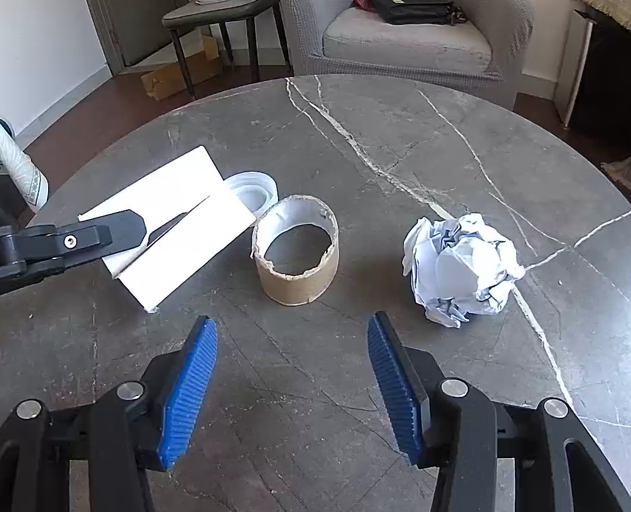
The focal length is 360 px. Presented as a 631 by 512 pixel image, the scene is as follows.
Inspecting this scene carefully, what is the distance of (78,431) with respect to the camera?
0.06 m

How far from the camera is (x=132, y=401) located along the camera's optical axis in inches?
2.79

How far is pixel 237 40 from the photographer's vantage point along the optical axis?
1.53m

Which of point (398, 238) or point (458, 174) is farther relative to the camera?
point (458, 174)

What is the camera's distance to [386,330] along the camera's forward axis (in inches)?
4.20

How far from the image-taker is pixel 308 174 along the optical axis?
0.773 ft

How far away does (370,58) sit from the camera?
34.54 inches

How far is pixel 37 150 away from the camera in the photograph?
1.40 metres

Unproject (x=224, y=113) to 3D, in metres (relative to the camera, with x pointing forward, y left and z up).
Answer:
(0.301, 0.082, 0.129)

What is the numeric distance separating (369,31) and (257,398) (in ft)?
3.30

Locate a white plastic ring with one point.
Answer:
[253,191]

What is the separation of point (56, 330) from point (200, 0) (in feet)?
4.69

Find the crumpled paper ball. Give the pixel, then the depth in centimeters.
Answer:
[460, 270], 14.0 centimeters

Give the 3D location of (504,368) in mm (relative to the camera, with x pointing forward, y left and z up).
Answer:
(144, -87, -53)

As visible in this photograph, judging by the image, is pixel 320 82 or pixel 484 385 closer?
pixel 484 385

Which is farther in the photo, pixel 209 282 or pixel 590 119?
pixel 590 119

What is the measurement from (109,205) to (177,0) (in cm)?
286.3

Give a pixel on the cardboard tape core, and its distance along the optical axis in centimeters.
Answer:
(297,259), 19.2 centimeters

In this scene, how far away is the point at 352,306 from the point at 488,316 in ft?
0.23

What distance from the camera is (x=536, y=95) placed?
1296mm
